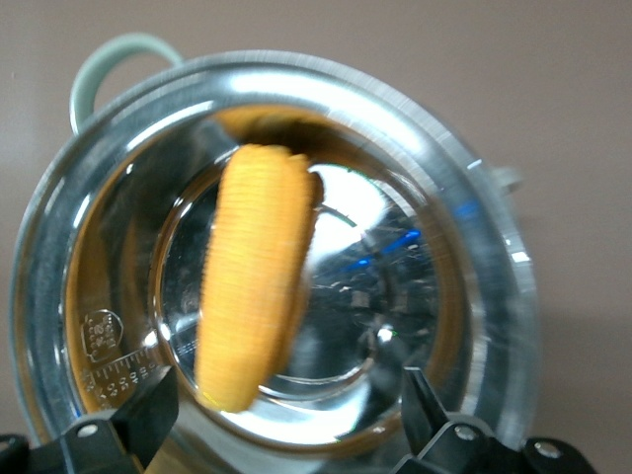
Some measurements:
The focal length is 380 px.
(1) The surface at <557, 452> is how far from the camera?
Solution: 9.3 cm
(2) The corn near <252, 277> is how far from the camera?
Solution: 18.2 cm
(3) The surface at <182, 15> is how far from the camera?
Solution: 32.1 cm
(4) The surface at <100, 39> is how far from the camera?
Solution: 33.9 cm
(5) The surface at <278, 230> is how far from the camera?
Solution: 18.3 cm
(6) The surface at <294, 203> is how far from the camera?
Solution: 18.6 cm
